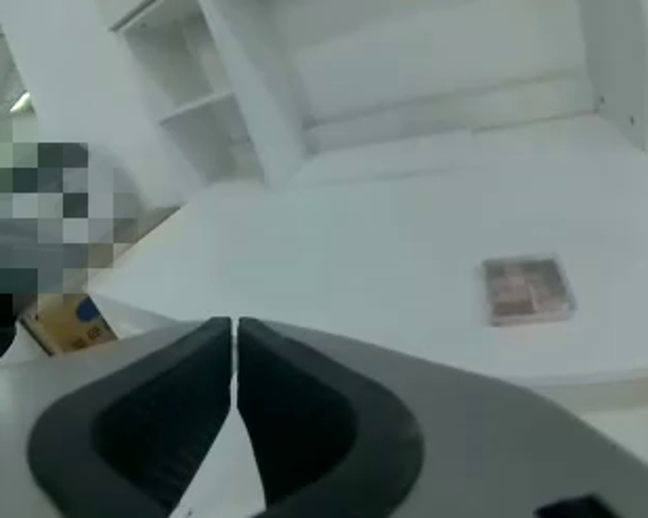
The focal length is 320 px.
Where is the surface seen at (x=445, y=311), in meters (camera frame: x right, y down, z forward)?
(0.126, 0.057, 0.348)

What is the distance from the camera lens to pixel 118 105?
0.98 m

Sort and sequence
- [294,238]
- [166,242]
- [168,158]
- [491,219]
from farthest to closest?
1. [168,158]
2. [166,242]
3. [294,238]
4. [491,219]

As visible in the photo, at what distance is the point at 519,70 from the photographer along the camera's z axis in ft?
1.92

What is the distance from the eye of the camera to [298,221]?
22.55 inches

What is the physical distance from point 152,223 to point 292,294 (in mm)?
850

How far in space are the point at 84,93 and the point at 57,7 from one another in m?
0.43

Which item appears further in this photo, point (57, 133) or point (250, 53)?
point (57, 133)

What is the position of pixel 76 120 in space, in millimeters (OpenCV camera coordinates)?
(-1195, -623, 1123)

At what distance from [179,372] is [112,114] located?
1.40 m

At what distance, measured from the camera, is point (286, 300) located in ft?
1.38

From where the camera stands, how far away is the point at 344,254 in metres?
0.47

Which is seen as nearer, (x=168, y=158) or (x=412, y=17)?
(x=412, y=17)

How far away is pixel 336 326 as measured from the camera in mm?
369

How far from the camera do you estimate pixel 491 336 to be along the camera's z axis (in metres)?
0.31

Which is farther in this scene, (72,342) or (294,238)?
(72,342)

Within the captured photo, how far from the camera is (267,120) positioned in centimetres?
64.3

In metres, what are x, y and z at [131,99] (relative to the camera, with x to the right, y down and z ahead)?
(-0.725, -0.586, 0.943)

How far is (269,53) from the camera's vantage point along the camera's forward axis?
2.113ft

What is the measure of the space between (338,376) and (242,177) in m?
0.84

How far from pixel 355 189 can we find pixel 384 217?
12.2 cm

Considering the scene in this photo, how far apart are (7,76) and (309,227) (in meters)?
4.74

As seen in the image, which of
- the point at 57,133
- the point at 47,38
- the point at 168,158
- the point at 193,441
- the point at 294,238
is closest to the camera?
the point at 193,441
